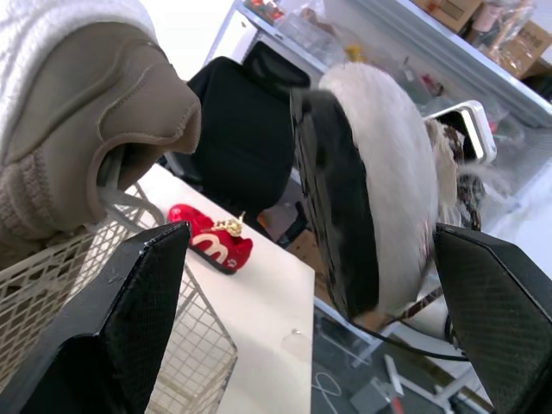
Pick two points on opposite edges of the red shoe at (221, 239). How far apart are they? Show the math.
Physical size: about 15.9 cm
Edges: (177, 204), (247, 259)
Size in the image = sqrt((247 - 177)^2 + (259 - 204)^2) = 89 px
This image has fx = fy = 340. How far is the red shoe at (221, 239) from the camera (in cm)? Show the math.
Depth = focal length * physical size / size in the image = 340 * 15.9 / 89 = 60.7 cm
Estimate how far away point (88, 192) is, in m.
0.160
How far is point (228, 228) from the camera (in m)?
0.570
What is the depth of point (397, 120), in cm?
9.1
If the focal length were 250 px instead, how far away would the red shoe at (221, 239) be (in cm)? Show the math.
Depth = focal length * physical size / size in the image = 250 * 15.9 / 89 = 44.7 cm
